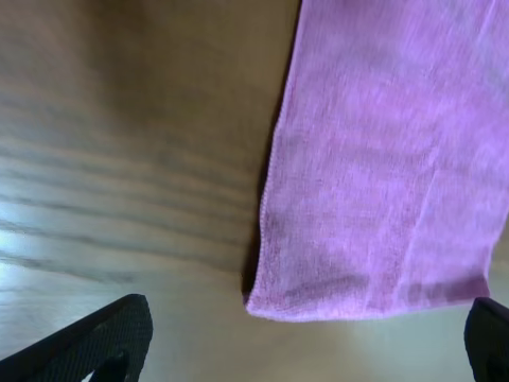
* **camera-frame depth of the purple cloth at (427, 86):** 9.9 inches
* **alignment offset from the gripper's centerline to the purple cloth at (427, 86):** 3.6 inches right / 1.2 inches up
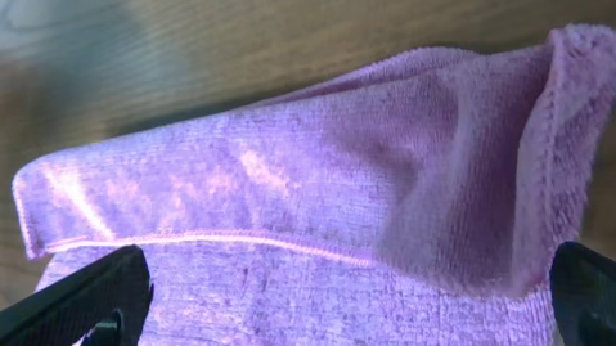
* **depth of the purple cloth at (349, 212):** 6.2 inches
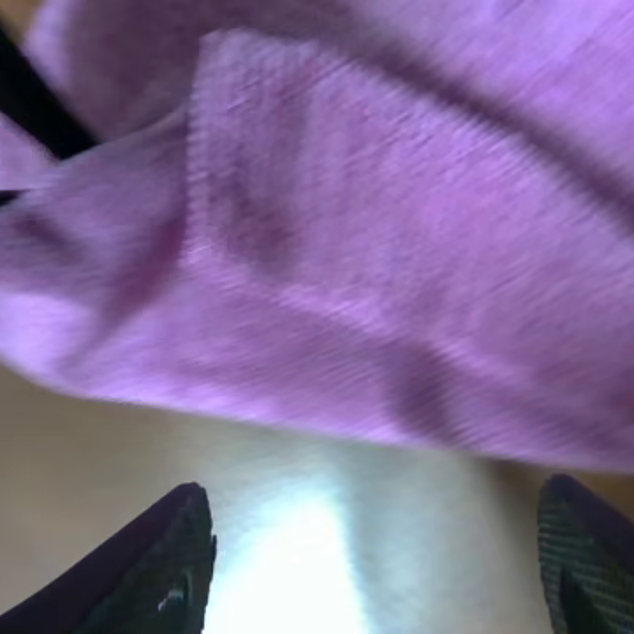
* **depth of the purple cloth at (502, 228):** 5.4 inches
